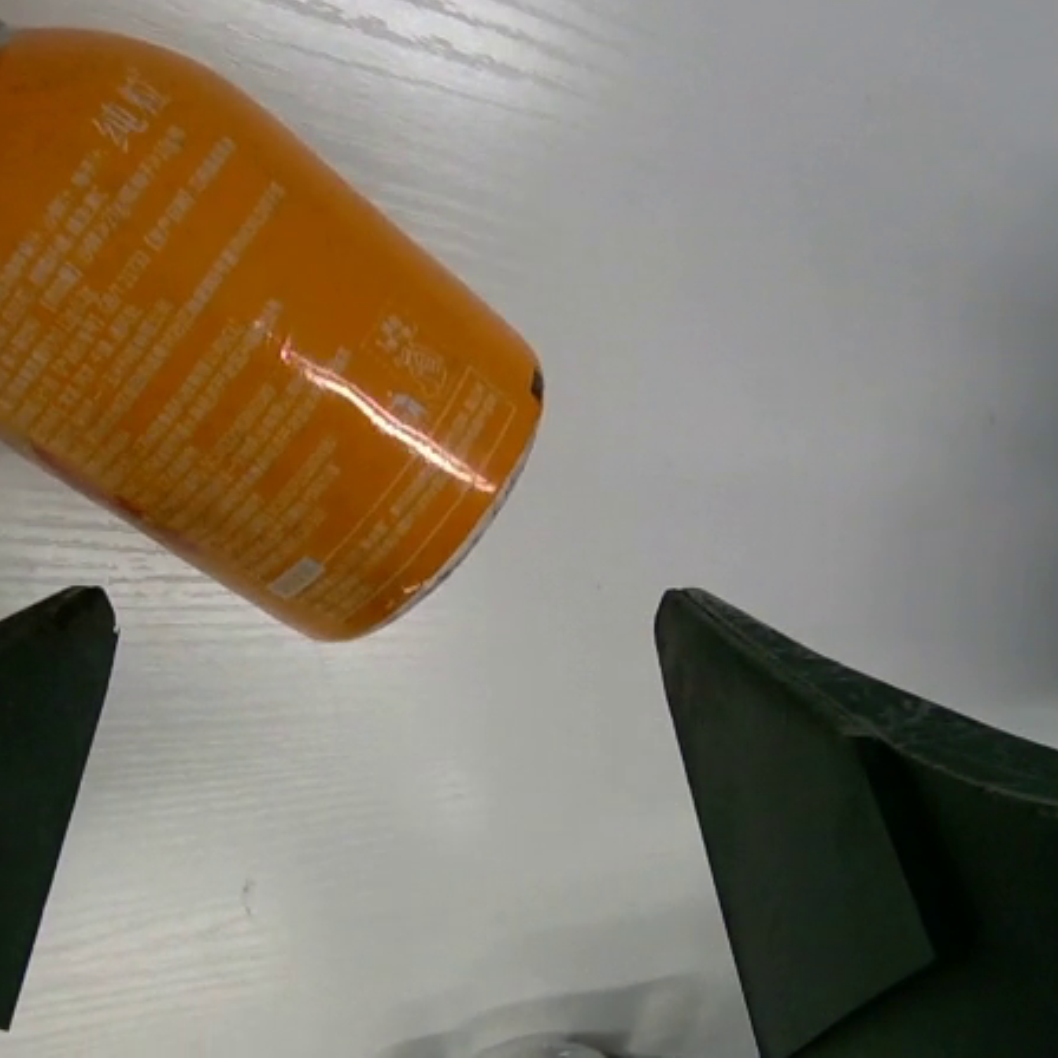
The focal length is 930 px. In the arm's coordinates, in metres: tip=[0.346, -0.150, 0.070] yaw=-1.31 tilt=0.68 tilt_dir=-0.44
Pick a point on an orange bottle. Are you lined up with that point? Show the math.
Orange bottle: pixel (178, 350)
Where the gripper would land if it went straight down: (259, 485)
Error right in the picture ≈ -0.029 m
Error up in the picture ≈ 0.046 m
Picture right, in the arm's axes = (cos(yaw), sin(yaw)) = (cos(-1.31), sin(-1.31)) = (0.258, -0.966)
Picture up, in the arm's axes = (-sin(yaw), cos(yaw)) = (0.966, 0.258)
Move = error right × picture right + error up × picture up = -0.029 × (0.258, -0.966) + 0.046 × (0.966, 0.258) = (0.037, 0.040) m
New position = tip + move = (0.346, -0.150) + (0.037, 0.040) = (0.383, -0.110) m
Length of the move = √(0.037² + 0.040²) = 0.054 m
Lined up (within 0.02 m)? 0.054 ≥ 0.02, so no
